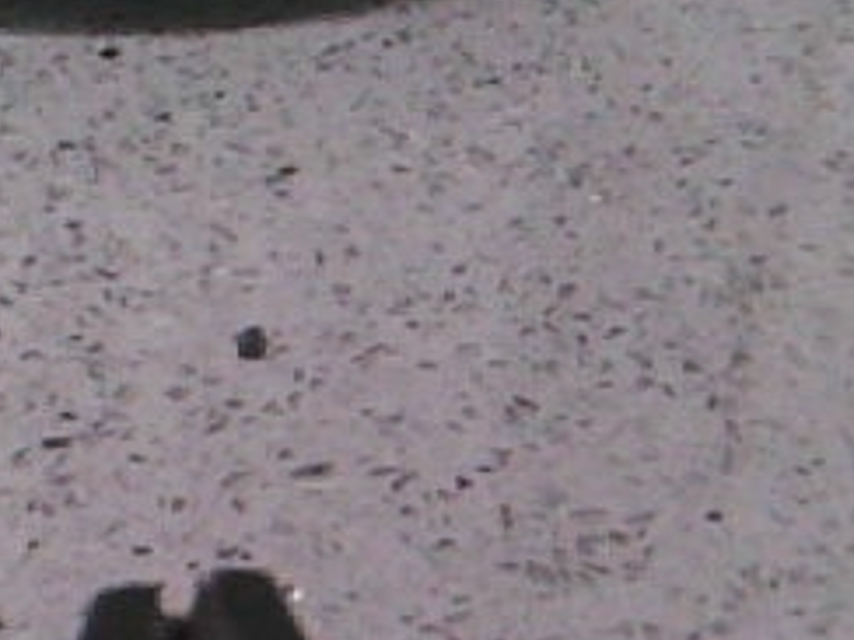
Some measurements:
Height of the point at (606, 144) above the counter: 0 mm
